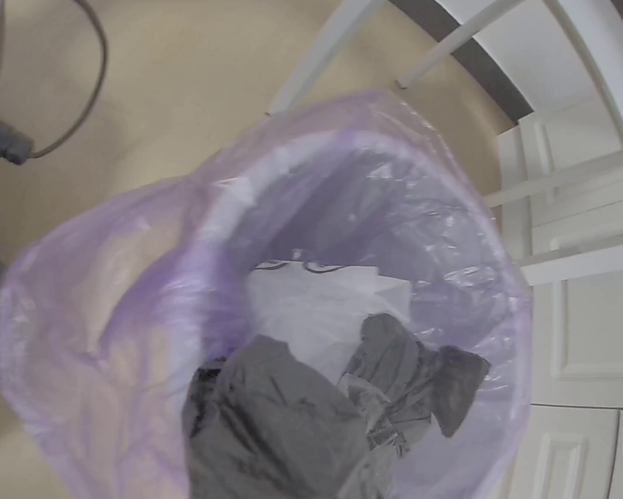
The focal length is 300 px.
1. Compute the depth of pixel (362, 40) in camera coordinates. A rough figure will do. Reply in plain English.
Around 63 centimeters.
2. Please report the distance between the lens and pixel (403, 214). A rough figure will do. Reply in plain English.
Close to 20 centimeters.
3. Could you estimate how far pixel (479, 309) is from the camera? A rough figure will do. Reply in plain English.
It's 20 centimeters away.
